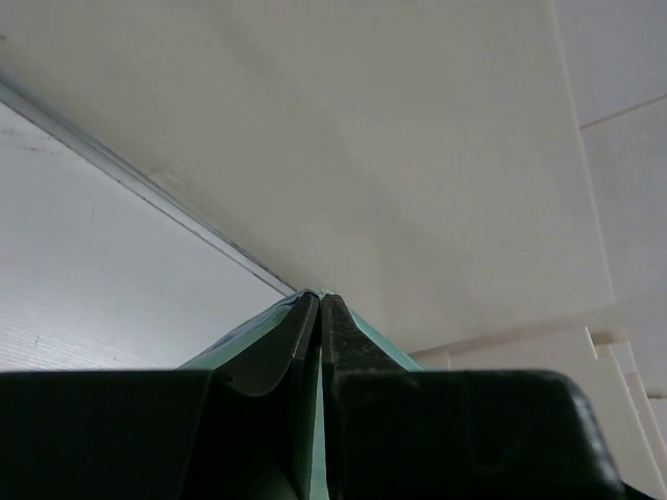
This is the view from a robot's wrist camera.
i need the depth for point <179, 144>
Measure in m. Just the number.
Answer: 0.565
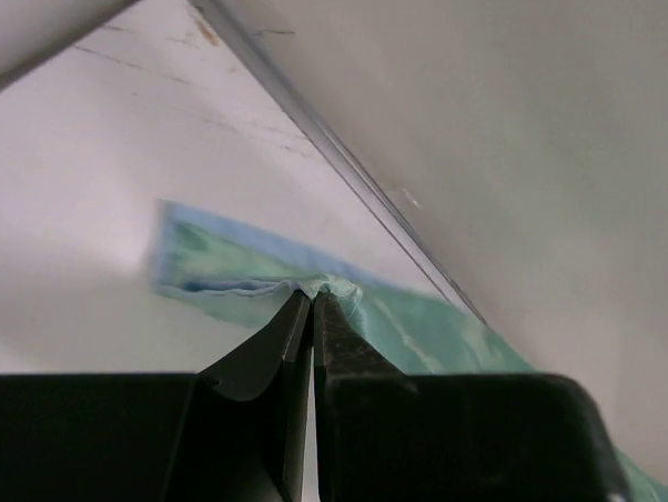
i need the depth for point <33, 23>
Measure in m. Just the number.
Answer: 0.350
